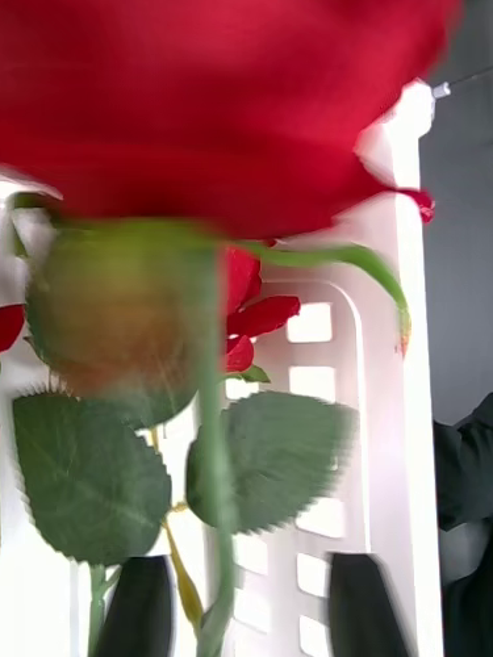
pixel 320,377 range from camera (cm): 21
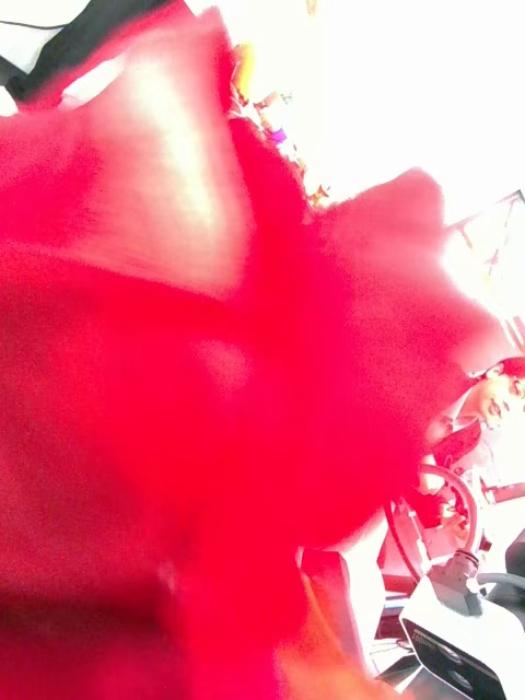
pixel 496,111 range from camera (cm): 200
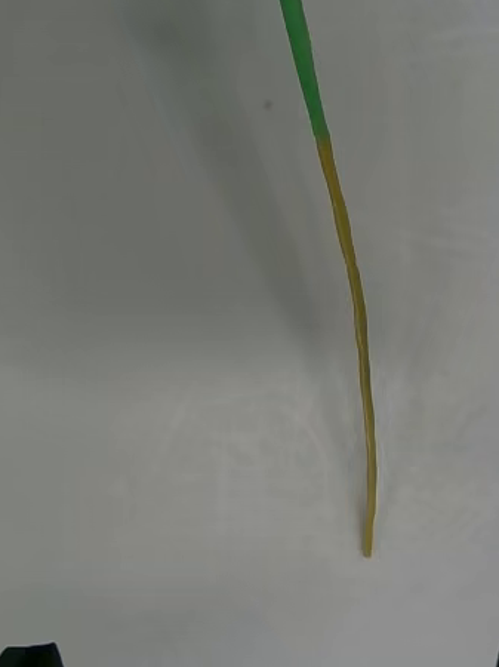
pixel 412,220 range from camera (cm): 15
